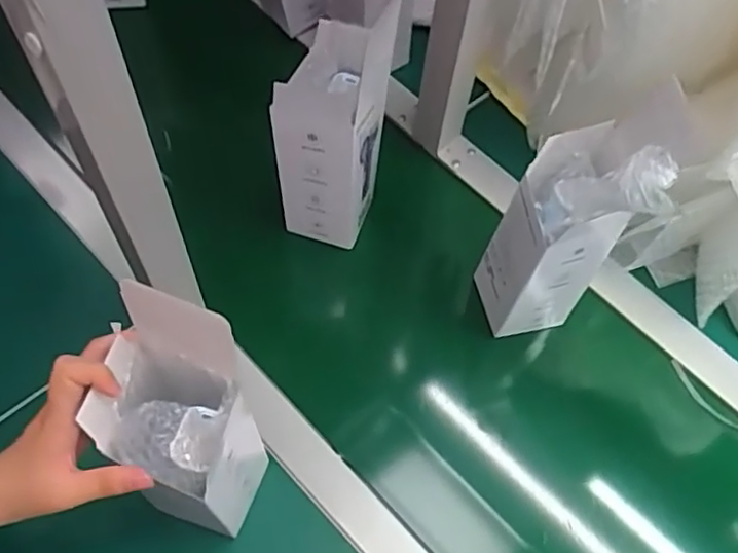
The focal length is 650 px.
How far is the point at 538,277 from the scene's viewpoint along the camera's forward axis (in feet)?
1.759

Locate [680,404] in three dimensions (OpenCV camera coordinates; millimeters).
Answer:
(370, 154, 766)

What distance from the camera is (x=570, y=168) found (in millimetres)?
514

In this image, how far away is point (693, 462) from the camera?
2.661 ft

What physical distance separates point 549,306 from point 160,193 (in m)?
0.343

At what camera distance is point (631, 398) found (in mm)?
839

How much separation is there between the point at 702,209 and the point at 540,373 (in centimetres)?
36.0

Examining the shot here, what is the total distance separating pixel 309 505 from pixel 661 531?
1.983ft

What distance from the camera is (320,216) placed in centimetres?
63.7

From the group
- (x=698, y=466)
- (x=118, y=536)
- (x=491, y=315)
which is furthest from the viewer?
(x=698, y=466)

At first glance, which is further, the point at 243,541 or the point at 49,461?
the point at 243,541

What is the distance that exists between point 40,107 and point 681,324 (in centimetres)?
72.5

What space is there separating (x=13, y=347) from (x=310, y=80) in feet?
1.320

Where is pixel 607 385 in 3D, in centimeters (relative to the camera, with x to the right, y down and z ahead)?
(31.5, 14.7, 85.4)

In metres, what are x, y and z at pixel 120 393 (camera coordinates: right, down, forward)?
(-0.145, 0.069, 0.375)

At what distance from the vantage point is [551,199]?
0.525 metres

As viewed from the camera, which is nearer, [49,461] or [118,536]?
[49,461]

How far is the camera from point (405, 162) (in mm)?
789

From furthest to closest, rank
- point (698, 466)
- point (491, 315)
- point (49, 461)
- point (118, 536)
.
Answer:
point (698, 466) > point (491, 315) > point (118, 536) > point (49, 461)

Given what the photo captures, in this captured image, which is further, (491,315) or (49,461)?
(491,315)

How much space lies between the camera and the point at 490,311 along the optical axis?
0.614 m

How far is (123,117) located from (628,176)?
0.331 metres

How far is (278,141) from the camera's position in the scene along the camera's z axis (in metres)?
0.570
